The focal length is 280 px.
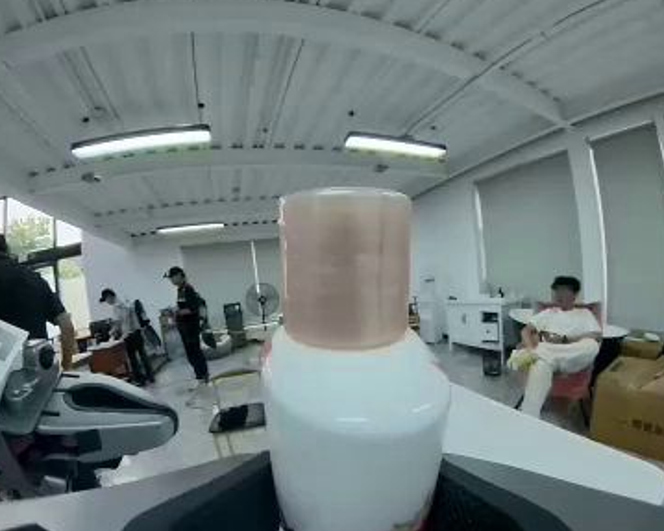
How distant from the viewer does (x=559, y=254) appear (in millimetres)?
2714

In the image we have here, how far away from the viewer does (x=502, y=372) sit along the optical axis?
2613mm

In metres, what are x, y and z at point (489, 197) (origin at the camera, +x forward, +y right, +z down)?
(3.688, 2.237, -1.054)

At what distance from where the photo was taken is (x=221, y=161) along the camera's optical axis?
9.821ft

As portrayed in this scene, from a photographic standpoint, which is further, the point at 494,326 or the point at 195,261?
the point at 195,261

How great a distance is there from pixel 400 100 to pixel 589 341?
2528 mm

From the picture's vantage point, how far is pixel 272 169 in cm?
379.3

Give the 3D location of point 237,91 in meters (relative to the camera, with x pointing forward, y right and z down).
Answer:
(2.139, -0.780, -1.434)

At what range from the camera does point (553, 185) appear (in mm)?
2754

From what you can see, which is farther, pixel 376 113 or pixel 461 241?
pixel 461 241

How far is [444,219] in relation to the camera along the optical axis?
4410 mm

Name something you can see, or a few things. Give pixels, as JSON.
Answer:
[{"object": "white bottle", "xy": [344, 433]}]

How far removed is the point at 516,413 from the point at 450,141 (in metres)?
3.311

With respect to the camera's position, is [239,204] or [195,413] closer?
[195,413]

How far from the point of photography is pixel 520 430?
89.4 centimetres

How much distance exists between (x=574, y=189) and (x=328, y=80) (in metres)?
2.818

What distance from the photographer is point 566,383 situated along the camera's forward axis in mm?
1467

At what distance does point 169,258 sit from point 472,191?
5.596 metres
